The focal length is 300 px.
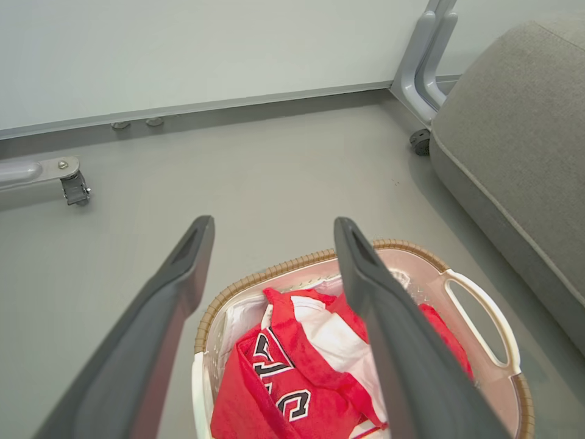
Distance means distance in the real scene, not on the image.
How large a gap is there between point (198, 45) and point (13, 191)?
42.8 cm

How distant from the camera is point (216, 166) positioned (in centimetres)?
59.6

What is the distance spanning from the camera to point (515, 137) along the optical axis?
43.2 cm

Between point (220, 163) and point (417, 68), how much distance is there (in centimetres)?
52.7

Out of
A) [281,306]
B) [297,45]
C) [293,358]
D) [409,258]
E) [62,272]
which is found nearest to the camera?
[293,358]

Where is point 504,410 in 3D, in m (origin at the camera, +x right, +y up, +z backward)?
(0.203, -0.183, -0.298)

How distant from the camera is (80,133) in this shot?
1.937 feet

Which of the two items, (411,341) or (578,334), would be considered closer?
(411,341)

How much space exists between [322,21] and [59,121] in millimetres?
522

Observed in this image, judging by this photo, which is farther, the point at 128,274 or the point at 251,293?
the point at 128,274

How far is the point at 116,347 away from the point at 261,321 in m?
0.273

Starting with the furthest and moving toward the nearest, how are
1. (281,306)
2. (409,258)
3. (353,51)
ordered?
(353,51), (409,258), (281,306)

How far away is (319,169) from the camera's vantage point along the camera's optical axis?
0.635 metres

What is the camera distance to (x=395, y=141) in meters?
0.724

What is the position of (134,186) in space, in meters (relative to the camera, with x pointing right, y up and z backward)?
(-0.296, 0.062, -0.536)

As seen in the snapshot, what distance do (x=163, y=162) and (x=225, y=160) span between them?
125 millimetres

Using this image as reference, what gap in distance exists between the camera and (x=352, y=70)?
667 millimetres

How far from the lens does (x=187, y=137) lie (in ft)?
2.071

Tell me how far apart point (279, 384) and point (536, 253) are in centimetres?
41.3

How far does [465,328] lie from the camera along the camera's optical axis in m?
0.345

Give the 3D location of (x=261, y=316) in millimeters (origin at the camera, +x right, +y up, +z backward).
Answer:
(-34, -104, -325)

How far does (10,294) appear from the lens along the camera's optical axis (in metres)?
0.396
